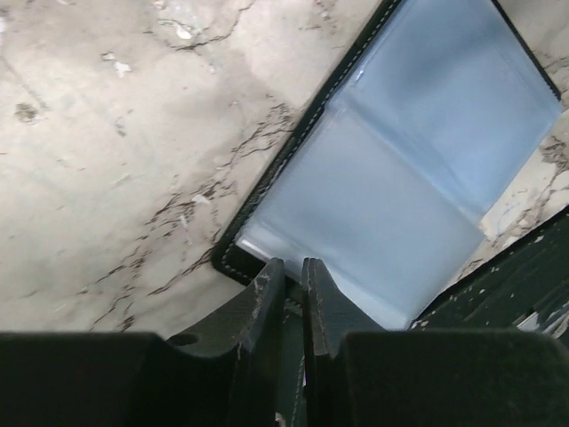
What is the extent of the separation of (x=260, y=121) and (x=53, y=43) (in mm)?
67

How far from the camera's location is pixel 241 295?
10.4 centimetres

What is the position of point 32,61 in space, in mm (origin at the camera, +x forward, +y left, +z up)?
(119, 74, 45)

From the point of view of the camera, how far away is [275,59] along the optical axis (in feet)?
0.464

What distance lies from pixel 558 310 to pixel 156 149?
0.247 metres

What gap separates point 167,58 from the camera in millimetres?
130

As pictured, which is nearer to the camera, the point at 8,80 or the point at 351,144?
the point at 8,80

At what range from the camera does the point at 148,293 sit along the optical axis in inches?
5.68

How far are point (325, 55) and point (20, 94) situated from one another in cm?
10.1

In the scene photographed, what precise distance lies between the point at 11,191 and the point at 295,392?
0.133 m

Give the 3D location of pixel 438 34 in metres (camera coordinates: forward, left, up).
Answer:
(0.153, -0.063, 0.073)

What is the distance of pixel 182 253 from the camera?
0.476 feet

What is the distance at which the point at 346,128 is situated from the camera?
15.0cm

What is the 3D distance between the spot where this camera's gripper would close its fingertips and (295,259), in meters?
0.008

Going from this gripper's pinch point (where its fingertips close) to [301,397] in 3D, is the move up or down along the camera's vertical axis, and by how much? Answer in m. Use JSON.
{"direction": "down", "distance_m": 0.063}

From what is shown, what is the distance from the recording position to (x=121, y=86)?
5.04 inches

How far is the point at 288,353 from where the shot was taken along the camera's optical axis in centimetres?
16.6

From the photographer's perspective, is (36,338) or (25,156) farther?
(25,156)

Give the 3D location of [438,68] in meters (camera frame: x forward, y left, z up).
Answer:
(0.156, -0.065, 0.060)

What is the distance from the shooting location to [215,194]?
14.5cm

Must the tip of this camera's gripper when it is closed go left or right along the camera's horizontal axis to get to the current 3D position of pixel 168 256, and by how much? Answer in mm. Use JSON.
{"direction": "left", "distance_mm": 47}

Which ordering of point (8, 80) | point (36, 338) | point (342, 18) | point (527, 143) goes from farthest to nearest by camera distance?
point (527, 143), point (342, 18), point (8, 80), point (36, 338)

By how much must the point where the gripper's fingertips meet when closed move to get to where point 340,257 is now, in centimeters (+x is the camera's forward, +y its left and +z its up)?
(1.5, -2.0, 0.2)

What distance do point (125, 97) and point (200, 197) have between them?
41 millimetres

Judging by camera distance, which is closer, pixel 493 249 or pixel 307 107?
pixel 307 107

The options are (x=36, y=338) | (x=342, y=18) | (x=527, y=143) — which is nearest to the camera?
(x=36, y=338)

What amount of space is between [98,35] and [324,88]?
0.078 meters
